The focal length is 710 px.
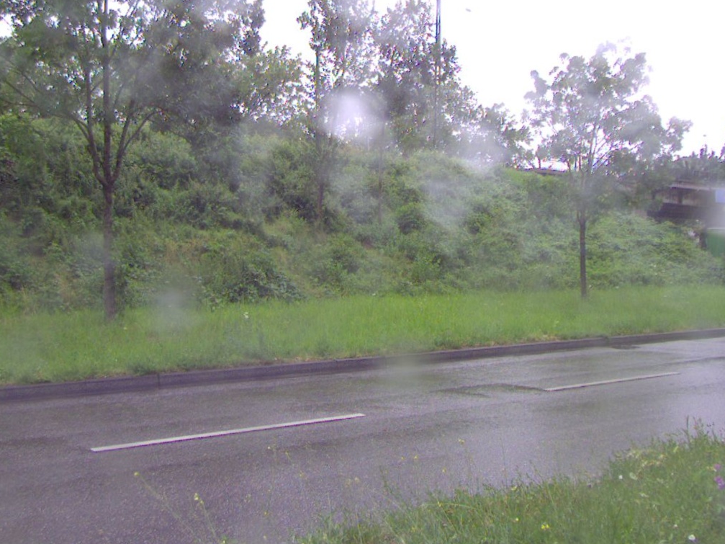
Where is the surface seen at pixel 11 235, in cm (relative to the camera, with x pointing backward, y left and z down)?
(-1695, 892, -87)

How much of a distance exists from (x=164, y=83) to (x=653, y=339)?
39.9 ft

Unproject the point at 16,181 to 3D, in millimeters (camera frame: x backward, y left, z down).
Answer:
(-18854, 9770, -2438)

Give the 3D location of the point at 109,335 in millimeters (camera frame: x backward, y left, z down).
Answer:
(-11945, 4417, 1078)

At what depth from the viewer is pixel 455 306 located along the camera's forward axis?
17.9 metres

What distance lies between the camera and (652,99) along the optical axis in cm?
2127

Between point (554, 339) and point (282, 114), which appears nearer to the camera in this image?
point (554, 339)

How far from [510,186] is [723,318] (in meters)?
15.7

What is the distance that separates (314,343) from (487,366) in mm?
4034

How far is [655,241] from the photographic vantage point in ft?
115

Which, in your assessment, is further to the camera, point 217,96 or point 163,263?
point 163,263

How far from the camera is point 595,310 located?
17470 mm

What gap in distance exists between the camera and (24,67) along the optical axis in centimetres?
1053

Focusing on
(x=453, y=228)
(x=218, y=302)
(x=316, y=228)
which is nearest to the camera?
(x=218, y=302)

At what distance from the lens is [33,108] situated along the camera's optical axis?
10.4 m

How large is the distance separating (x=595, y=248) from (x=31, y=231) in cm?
2228

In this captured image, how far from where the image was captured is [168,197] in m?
20.9

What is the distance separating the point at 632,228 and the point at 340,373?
27784 mm

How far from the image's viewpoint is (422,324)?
13.8 m

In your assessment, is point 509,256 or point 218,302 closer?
point 218,302

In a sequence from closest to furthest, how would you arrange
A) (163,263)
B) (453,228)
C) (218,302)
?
(218,302), (163,263), (453,228)

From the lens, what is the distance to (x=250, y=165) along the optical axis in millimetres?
25655

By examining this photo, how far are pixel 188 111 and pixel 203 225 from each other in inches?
360
